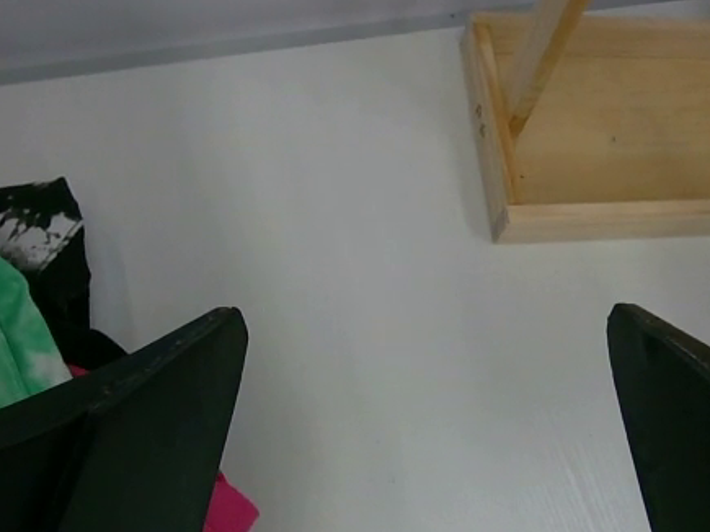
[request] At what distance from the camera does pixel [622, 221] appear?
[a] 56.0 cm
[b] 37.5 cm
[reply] [a]
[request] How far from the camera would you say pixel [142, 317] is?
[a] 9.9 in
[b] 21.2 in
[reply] [b]
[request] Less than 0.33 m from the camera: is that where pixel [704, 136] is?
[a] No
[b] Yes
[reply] [a]
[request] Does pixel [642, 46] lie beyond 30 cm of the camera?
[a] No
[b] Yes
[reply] [b]
